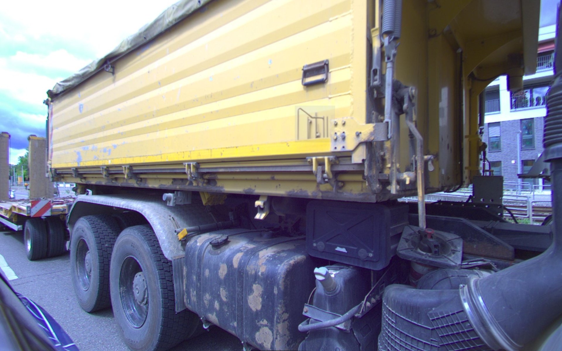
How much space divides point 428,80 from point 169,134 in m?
1.37

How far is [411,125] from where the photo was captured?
1.27m

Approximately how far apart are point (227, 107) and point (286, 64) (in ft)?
2.08

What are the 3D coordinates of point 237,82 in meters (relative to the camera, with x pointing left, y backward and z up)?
(0.21, -1.57, 0.48)

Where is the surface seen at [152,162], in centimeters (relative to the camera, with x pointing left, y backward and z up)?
(102, -238, 9)

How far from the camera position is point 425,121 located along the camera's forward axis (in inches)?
44.2

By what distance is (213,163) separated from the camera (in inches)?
62.9

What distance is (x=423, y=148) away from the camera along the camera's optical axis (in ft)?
4.05

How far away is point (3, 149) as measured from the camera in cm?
1175

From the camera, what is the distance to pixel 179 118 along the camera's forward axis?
160 cm

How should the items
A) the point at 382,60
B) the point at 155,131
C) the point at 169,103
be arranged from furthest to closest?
1. the point at 155,131
2. the point at 169,103
3. the point at 382,60

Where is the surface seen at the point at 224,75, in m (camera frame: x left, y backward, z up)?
(0.27, -1.51, 0.50)

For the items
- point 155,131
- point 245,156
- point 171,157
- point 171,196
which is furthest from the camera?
point 171,196

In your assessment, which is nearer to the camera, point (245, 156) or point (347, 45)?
point (347, 45)

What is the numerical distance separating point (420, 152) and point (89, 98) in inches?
121

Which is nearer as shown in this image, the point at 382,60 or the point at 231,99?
the point at 382,60

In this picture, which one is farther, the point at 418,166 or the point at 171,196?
the point at 171,196

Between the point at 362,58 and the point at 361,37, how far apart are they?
80mm

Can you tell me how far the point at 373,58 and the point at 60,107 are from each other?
160 inches

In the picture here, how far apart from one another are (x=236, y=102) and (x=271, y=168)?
2.14ft

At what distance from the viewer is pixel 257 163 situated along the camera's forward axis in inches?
60.1

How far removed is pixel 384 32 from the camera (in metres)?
1.02

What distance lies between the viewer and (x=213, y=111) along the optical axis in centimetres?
188
